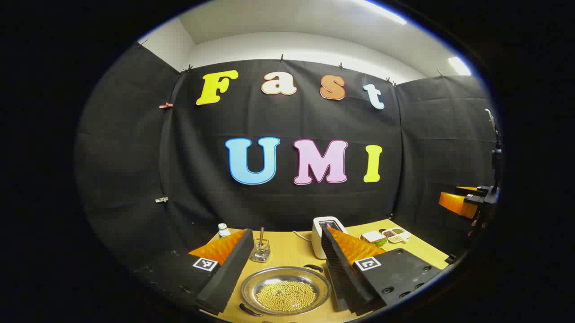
Check whether the distance from the camera to the wooden table at <292, 253> is below 230 millimeters. Answer: no
Distance of the small bottle at <223, 230> from the lens? Tell me briefly. Answer: 517 millimeters.
i need the depth for the stick at <261, 234>
Tell me briefly. Answer: 581 millimeters from the camera.
How far is the wooden table at <292, 253> from the small bottle at <223, 230>? Tell me briefly. Answer: Somewhere around 346 millimeters.
